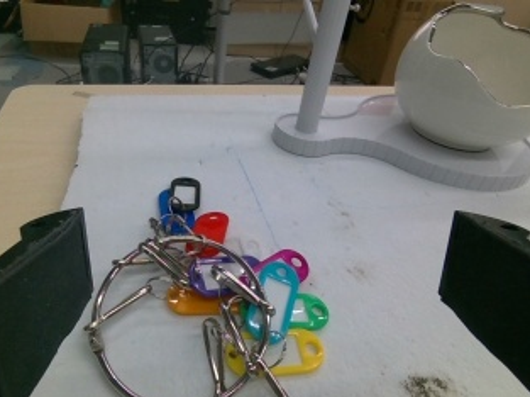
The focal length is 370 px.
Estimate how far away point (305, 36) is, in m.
1.918
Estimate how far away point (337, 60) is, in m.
2.584
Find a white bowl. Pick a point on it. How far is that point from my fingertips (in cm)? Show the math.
Where the fingertips would meet: pixel (260, 228), depth ≈ 11.4 cm
White bowl: pixel (464, 104), depth ≈ 29.1 cm
Forward = object depth - fingertip depth = 29.1 - 11.4 = 17.7 cm
Right of the fingertips ≈ 17.8 cm
Down from the fingertips ≈ -8.6 cm
Distance = √(forward² + right² + down²) = √(17.7² + 17.8² + (-8.6)²) = 26.5 cm
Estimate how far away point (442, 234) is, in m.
0.263
